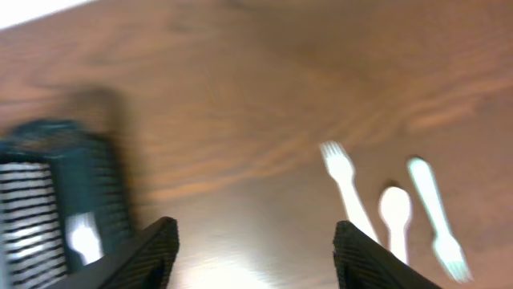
Which is nearer to bumping into the top border of the picture: the white handle at (421,172) or the pale plastic utensil at (447,249)?
=> the white handle
Would a gripper starting at the left edge of the image have less or more risk of hitting the white spoon at (396,212) than one at the right edge?
=> less
